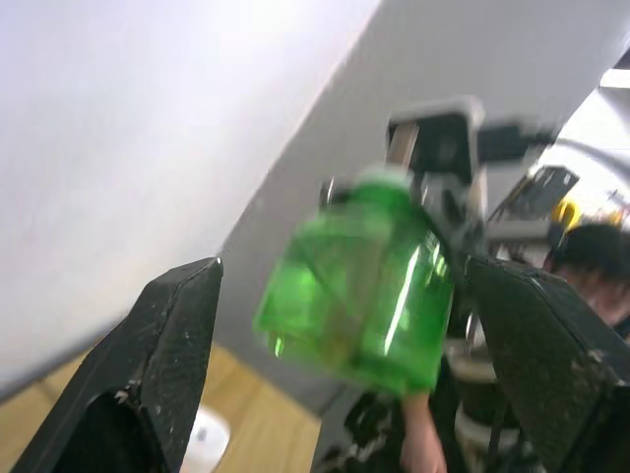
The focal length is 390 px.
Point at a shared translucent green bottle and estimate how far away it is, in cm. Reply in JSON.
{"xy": [355, 304], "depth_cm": 9.7}
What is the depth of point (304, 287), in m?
0.102
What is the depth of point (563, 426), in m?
0.065
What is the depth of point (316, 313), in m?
0.099
